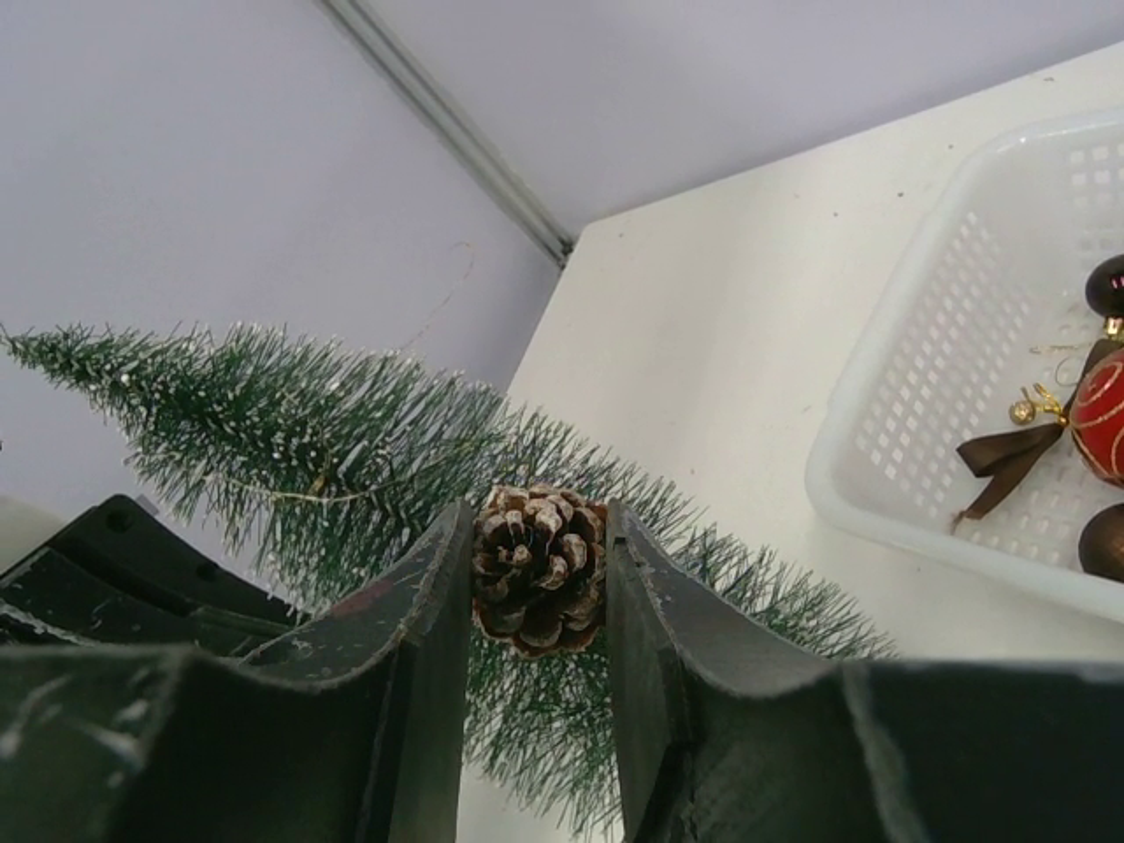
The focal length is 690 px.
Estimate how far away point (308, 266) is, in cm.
70.0
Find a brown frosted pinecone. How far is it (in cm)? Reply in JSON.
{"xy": [538, 566], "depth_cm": 13.5}
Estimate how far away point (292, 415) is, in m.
0.180
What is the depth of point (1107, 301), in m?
0.378
